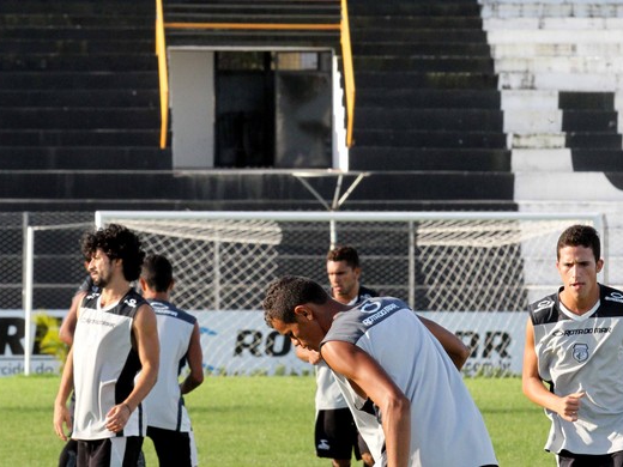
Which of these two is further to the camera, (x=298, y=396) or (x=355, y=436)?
(x=298, y=396)

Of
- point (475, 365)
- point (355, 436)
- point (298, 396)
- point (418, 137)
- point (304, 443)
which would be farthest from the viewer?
point (418, 137)

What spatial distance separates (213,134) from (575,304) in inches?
1538

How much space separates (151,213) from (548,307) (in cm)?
1913

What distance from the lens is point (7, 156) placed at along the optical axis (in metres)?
45.3

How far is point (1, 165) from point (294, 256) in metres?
7.54

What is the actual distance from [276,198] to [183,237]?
5.58m

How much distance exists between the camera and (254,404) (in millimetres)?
29532

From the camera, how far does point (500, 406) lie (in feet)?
95.8

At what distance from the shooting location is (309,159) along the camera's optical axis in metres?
51.5

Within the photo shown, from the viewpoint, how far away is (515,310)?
3975 centimetres

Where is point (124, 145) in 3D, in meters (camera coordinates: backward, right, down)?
(-46.00, -2.91, -1.37)

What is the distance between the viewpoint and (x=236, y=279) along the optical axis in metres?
39.4

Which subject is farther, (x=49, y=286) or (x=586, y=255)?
(x=49, y=286)

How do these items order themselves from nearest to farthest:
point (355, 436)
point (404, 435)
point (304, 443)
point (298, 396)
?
point (404, 435)
point (355, 436)
point (304, 443)
point (298, 396)

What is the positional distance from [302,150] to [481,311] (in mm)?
13778

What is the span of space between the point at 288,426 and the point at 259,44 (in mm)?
24920

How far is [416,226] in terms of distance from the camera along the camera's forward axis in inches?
1597

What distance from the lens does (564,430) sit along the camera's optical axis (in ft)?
44.8

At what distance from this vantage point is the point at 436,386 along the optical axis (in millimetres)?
9570

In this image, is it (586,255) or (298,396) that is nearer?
(586,255)

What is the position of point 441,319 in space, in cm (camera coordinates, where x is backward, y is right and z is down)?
(-3762, 165, 109)

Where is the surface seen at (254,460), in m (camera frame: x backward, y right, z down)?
(-22.03, -0.42, 1.69)
